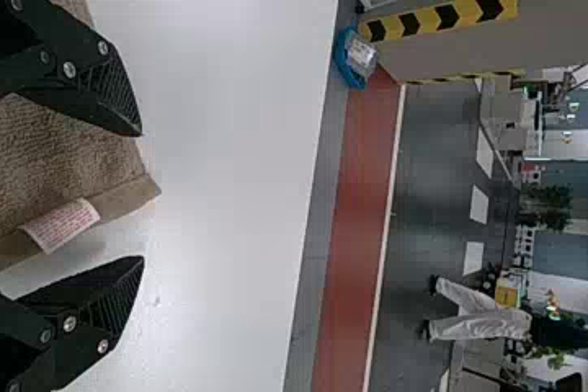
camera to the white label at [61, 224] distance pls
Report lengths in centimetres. 17.9 centimetres
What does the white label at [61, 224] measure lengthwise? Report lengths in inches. 1.3 inches
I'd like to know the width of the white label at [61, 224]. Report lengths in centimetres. 1.7 centimetres
